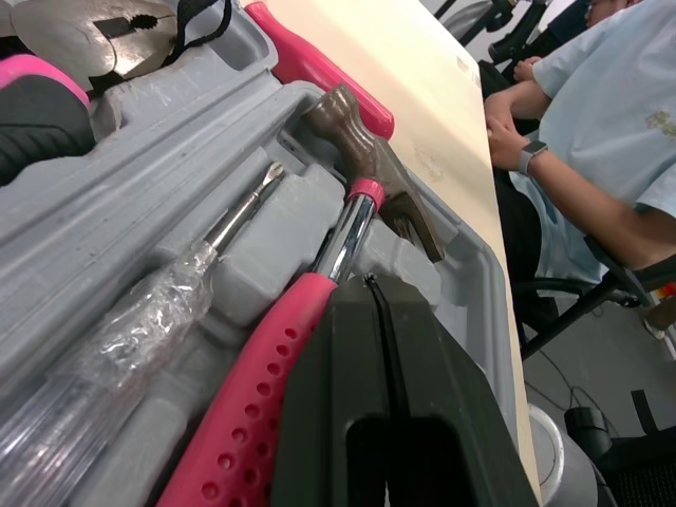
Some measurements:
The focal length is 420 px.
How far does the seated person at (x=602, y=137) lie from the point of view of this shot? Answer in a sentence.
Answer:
Measured from the camera, the seated person at (x=602, y=137) is 0.79 meters away.
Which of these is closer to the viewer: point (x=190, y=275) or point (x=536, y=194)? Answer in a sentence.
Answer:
Of point (x=536, y=194) and point (x=190, y=275), the one nearer the lens is point (x=190, y=275).
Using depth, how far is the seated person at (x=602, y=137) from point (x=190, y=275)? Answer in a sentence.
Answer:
Taking depth into account, the seated person at (x=602, y=137) and point (x=190, y=275) are 0.92 meters apart.
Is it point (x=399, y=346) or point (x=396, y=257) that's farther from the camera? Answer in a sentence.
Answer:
Of point (x=399, y=346) and point (x=396, y=257), the more remote from the camera is point (x=396, y=257).
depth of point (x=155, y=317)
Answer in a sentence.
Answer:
The distance between the lens and point (x=155, y=317) is 0.08 meters.
